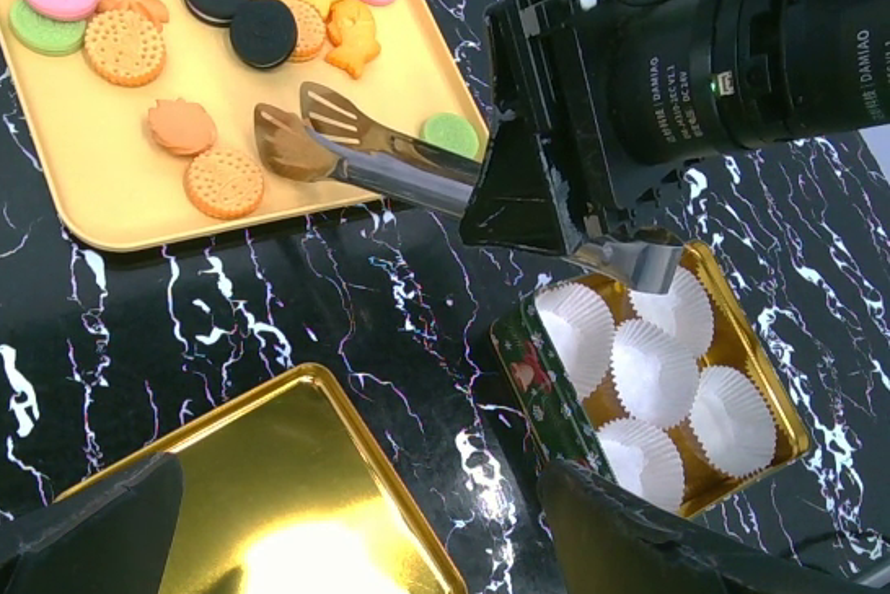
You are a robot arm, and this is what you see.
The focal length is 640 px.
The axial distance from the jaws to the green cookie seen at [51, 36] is 34.2 centimetres.
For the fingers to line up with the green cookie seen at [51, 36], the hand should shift 20.1 centimetres to the left.
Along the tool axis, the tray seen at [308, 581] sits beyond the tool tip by 6.8 centimetres.
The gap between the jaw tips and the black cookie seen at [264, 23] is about 39.8 centimetres.
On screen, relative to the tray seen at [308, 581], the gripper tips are higher.
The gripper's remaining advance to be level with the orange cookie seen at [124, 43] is 34.7 centimetres.
